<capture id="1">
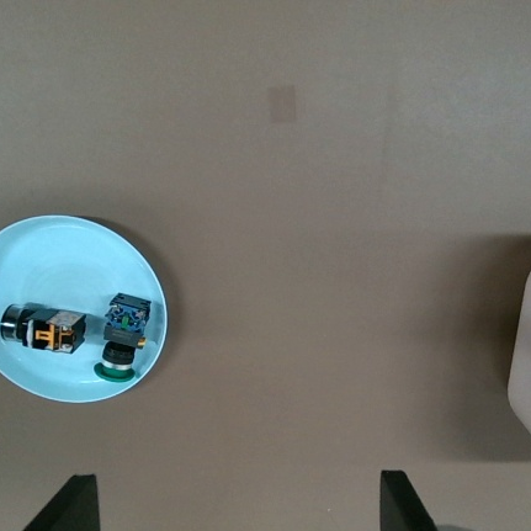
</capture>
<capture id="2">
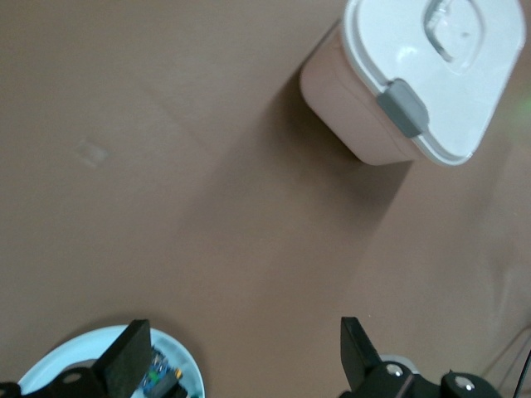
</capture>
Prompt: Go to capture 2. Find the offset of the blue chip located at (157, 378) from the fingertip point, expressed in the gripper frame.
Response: 0.100 m to the left, 0.127 m down and 0.144 m forward

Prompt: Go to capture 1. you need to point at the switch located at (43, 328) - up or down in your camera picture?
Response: up

